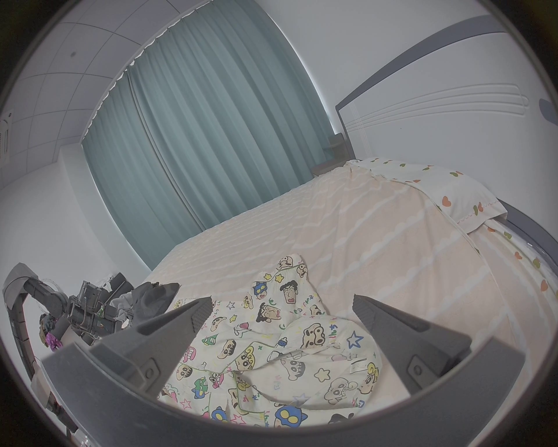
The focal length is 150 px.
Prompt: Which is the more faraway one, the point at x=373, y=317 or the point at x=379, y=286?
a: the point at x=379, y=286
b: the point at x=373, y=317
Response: a

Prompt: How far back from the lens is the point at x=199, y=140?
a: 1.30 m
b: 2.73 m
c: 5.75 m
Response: a

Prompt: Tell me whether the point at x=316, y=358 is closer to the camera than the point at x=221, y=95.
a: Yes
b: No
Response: a

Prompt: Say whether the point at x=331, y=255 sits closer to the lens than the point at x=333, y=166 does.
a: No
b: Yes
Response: b

